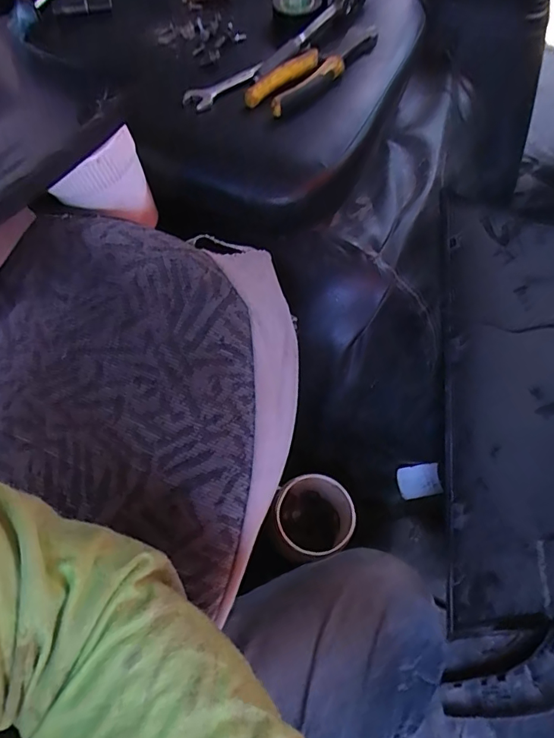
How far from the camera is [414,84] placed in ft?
1.930

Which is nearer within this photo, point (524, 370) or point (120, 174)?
point (120, 174)

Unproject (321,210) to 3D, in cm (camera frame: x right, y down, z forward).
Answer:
(4.5, -16.2, 46.7)

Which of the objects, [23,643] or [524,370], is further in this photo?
[524,370]

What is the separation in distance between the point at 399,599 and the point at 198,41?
61.3cm

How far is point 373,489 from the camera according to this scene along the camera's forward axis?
672 millimetres

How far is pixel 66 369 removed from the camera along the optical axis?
34.5 cm

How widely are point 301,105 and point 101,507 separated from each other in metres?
0.412

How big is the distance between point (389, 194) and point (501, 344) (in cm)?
24.0

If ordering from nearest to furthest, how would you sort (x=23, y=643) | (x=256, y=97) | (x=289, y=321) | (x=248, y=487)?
(x=23, y=643)
(x=248, y=487)
(x=289, y=321)
(x=256, y=97)

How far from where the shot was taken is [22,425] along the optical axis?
1.076 ft

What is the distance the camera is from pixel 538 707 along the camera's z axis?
543mm

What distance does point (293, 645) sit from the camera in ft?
1.218

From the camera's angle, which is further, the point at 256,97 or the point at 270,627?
the point at 256,97

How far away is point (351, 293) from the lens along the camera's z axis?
50.9 centimetres

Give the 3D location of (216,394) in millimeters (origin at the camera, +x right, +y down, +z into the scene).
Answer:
(-43, 18, 327)

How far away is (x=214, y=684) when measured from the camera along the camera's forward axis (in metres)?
0.198

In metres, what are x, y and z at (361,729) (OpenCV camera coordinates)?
(0.065, 0.279, 0.354)

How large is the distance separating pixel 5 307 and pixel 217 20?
406 millimetres

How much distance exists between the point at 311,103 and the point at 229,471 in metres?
0.378

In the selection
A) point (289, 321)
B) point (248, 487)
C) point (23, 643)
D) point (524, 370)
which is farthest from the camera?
point (524, 370)

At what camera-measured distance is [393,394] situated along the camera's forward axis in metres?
0.586

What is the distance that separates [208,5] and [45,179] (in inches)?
15.25
